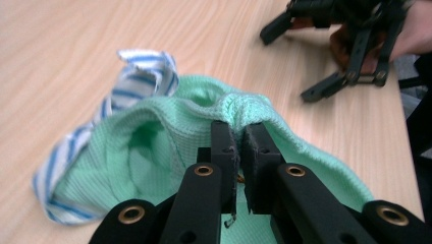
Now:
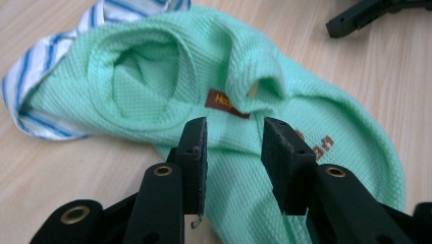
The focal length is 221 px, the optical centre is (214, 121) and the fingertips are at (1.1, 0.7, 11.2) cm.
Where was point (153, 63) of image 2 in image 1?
[160, 142]
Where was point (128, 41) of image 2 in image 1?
[132, 123]
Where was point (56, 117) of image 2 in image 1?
[79, 204]
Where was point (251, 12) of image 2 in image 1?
[238, 82]
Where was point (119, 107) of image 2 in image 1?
[136, 185]
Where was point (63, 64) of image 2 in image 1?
[85, 156]
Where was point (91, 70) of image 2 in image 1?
[109, 157]
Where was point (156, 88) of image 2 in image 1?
[165, 165]
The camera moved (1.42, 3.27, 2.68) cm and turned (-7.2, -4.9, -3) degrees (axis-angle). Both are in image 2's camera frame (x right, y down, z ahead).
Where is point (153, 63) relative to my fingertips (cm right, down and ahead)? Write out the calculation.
Same point in image 1: (160, 142)
Lens distortion: small
Without the rotation = (160, 142) rotated by (7.2, 4.9, 3) degrees = (180, 112)
Parallax in y = 112 − 63 = 49 px
Pixels from centre = 112 − 121 = -9 px
Depth = (focal length × move down − pixels from centre × move ahead) ÷ parallax = (221 × 3.27 − (-9) × 2.68) ÷ 49 = (722.67 − (-24.12)) ÷ 49 = 746.79 ÷ 49 = 15.2 cm
Right of the camera = (x − centre x) × depth ÷ focal length = (153 − 214) × 15.2 ÷ 221 = -4.2 cm
Down from the camera = (y − centre y) × depth ÷ focal length = (63 − 121) × 15.2 ÷ 221 = -4.0 cm
Offset = (right, down, depth) − fingertips = (-4.2, -4.0, 15.2) − (1.1, 0.7, 11.2) = (-5.3, -4.7, 4.0) cm
Is that point where the fingertips would close? no
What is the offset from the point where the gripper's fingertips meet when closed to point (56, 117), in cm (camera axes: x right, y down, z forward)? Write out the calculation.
Same point in image 1: (79, 204)
Lens distortion: small
Without the rotation = (79, 204) rotated by (7.2, 4.9, 3) degrees = (105, 165)
Parallax in x = 105 − 56 = 49 px
Pixels from centre = 105 − 214 = -109 px
Depth = (focal length × move right − pixels from centre × move ahead) ÷ parallax = (221 × 1.42 − (-109) × 2.68) ÷ 49 = (313.82 − (-292.12)) ÷ 49 = 605.94 ÷ 49 = 12.4 cm
Right of the camera = (x − centre x) × depth ÷ focal length = (56 − 214) × 12.4 ÷ 221 = -8.9 cm
Down from the camera = (y − centre y) × depth ÷ focal length = (117 − 121) × 12.4 ÷ 221 = -0.2 cm
Offset = (right, down, depth) − fingertips = (-8.9, -0.2, 12.4) − (1.1, 0.7, 11.2) = (-10.0, -0.9, 1.2) cm
Is that point where the fingertips would close? no
